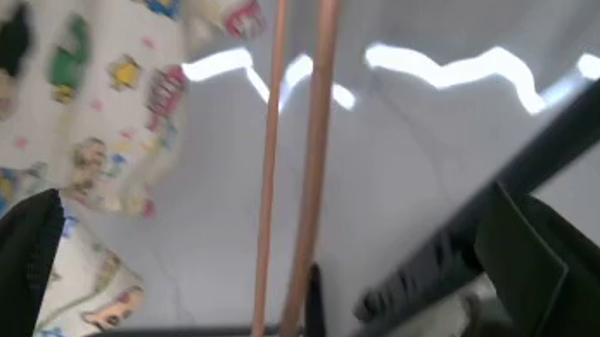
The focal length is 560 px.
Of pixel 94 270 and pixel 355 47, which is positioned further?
pixel 355 47

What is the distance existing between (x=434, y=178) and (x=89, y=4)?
1.028m

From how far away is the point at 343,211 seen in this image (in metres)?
1.178

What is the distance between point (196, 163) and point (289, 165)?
0.649 ft

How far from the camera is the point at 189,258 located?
1088 millimetres

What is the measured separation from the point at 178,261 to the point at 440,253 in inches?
30.39

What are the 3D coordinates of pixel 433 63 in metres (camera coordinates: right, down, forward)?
(0.292, -0.235, 1.322)

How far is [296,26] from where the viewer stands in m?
1.137

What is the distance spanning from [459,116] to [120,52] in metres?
1.069

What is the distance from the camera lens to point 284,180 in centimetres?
117.1

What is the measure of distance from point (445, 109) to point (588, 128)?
106.8 centimetres

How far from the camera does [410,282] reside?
0.462 meters

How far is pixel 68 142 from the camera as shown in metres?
0.324

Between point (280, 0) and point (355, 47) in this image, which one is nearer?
point (280, 0)

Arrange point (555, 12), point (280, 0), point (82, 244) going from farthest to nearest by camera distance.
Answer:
point (555, 12), point (280, 0), point (82, 244)

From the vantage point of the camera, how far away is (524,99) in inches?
53.11

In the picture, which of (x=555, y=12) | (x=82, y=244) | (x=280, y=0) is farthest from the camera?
(x=555, y=12)

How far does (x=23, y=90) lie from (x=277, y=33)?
2.761ft

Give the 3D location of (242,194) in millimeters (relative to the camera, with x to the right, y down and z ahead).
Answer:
(-122, 54, 1159)

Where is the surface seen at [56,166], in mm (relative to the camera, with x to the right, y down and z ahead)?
(-147, -2, 321)

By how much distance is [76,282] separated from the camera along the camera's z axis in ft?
1.239

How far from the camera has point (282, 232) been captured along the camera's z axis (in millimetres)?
1126
